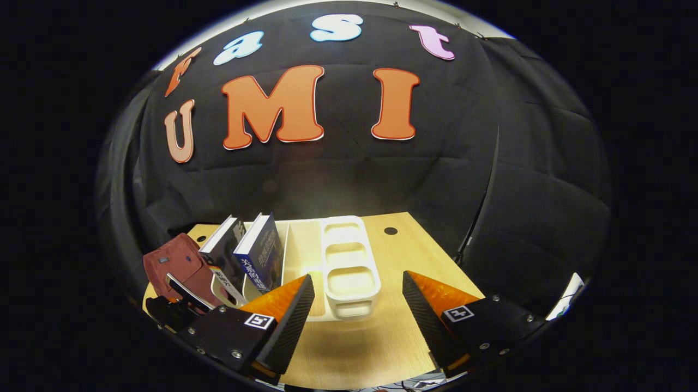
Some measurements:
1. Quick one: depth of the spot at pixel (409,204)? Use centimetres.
~76.0 centimetres
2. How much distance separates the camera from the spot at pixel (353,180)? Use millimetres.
~642 millimetres
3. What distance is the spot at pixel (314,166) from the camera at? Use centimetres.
~58.5 centimetres
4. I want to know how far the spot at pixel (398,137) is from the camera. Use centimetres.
~54.6 centimetres
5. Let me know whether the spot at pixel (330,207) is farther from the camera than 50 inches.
no
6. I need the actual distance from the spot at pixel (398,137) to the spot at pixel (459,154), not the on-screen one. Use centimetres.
~29.5 centimetres
